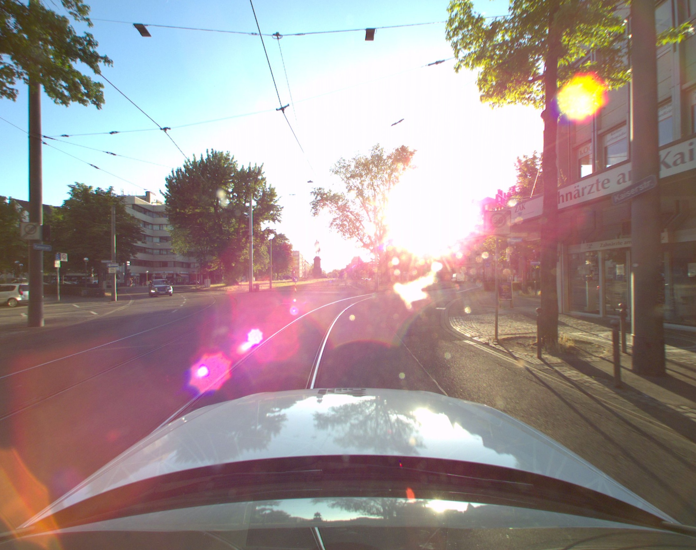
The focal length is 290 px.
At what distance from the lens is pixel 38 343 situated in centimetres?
732

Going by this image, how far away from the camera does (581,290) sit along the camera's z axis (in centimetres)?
1140

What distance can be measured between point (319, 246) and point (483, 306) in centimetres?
6623

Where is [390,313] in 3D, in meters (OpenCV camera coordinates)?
(1.81, 1.64, 12.73)

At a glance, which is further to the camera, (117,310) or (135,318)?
(117,310)

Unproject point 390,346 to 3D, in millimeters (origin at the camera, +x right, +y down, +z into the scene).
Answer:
(947, 1584, 6647)

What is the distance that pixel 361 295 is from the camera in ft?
87.2

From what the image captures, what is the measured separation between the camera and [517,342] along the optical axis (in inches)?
282

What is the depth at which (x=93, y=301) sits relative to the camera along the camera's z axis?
904 inches

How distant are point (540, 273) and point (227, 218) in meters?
43.8

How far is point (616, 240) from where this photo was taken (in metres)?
9.38

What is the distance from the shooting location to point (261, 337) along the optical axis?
7.60m

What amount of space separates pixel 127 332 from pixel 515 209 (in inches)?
517

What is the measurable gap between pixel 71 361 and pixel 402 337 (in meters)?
7.03

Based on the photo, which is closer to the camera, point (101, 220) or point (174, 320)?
point (174, 320)

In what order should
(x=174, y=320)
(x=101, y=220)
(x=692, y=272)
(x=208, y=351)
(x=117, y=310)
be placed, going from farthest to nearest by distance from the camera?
1. (x=101, y=220)
2. (x=117, y=310)
3. (x=174, y=320)
4. (x=692, y=272)
5. (x=208, y=351)

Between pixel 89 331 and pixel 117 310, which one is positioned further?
pixel 117 310

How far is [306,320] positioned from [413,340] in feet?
15.7

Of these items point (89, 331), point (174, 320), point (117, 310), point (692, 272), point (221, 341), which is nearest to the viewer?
point (221, 341)

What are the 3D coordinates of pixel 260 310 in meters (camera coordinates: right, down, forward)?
(-4.30, 1.71, 14.15)

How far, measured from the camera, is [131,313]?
14.4 m

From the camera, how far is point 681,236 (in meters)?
7.89

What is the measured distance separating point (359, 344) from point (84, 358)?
5530 millimetres
